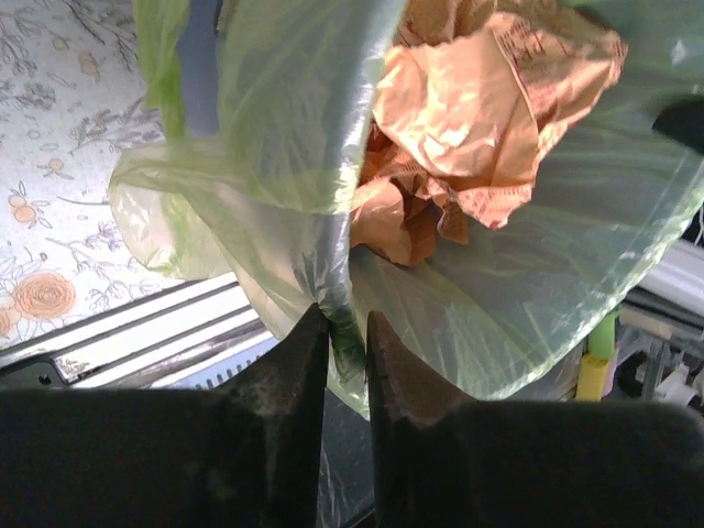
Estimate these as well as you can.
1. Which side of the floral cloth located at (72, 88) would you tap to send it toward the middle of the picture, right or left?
left
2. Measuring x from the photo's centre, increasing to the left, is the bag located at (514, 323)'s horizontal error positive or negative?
negative
